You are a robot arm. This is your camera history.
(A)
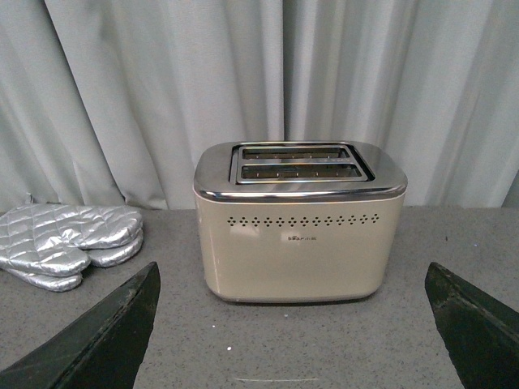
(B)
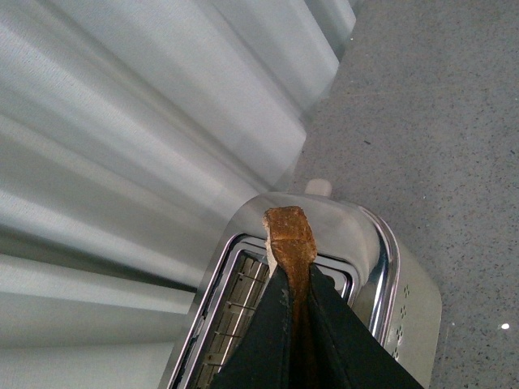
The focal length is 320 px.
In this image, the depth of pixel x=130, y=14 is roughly 0.319 m.
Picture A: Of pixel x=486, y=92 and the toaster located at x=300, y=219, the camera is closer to the toaster located at x=300, y=219.
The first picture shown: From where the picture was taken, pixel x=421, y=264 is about 0.505 m away.
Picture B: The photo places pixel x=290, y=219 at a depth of 0.107 m.
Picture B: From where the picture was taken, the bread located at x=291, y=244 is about 0.100 m away.
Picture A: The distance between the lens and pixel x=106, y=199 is 0.619 m.
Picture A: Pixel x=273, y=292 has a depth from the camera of 0.416 m.
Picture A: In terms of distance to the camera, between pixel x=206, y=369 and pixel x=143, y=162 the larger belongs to pixel x=143, y=162.
